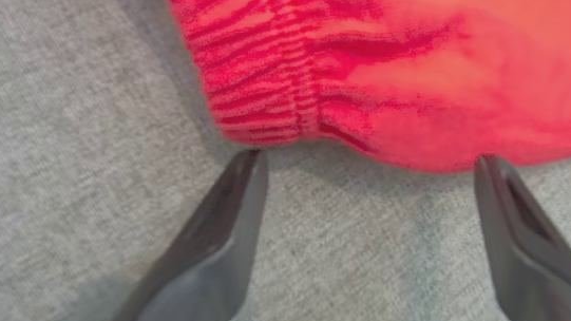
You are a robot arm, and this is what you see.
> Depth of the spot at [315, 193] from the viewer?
The spot at [315, 193] sits about 11.3cm away.
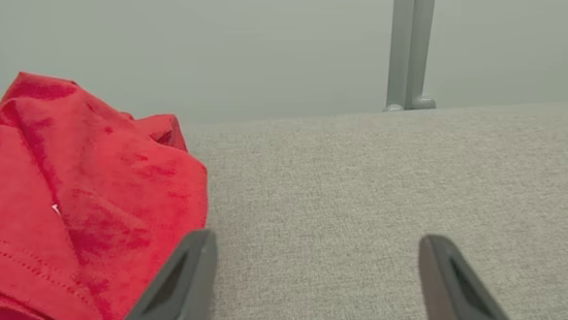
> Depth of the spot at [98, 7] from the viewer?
The spot at [98, 7] sits about 63.8cm away.
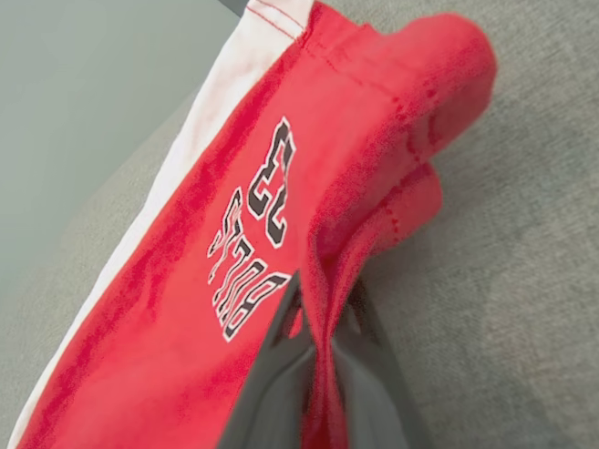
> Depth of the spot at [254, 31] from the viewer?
The spot at [254, 31] sits about 18.0cm away.
